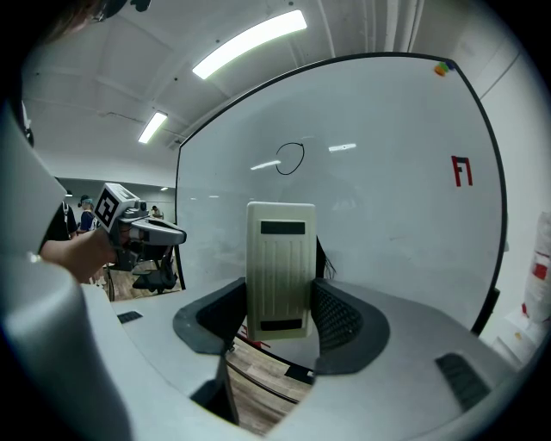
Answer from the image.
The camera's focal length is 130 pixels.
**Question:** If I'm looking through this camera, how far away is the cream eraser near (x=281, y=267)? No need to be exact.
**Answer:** 9 cm.

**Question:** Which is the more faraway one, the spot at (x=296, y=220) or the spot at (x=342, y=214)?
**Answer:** The spot at (x=342, y=214).

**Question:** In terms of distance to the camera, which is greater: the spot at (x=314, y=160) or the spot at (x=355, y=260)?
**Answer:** The spot at (x=314, y=160).

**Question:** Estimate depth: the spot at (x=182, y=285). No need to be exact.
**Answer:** 66 cm.

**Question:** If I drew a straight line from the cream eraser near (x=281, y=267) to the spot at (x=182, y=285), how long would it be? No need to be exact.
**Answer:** 92 cm.

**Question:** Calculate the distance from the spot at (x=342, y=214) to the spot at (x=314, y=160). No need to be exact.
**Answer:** 12 cm.

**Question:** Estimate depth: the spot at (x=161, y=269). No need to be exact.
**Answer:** 131 cm.

